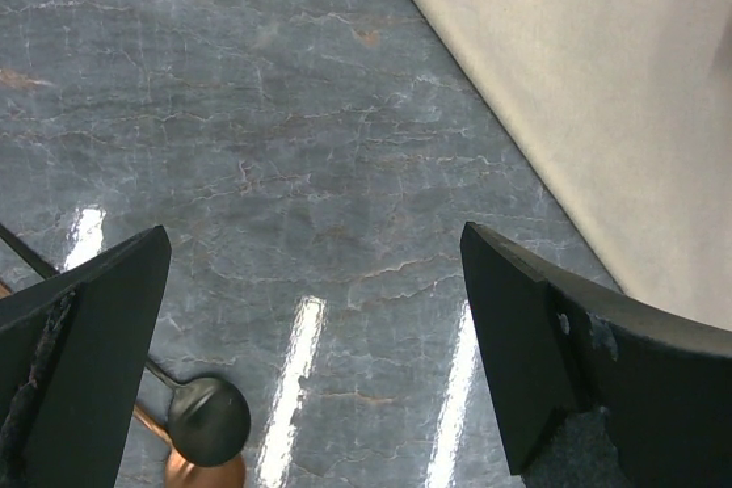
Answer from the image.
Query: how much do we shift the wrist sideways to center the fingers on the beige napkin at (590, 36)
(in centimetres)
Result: right by 24.4
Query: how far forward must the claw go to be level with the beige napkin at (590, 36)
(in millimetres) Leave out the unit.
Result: 304
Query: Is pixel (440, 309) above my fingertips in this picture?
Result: no
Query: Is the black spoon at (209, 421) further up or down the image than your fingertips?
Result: down
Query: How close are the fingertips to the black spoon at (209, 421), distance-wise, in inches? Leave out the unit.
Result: 8.7
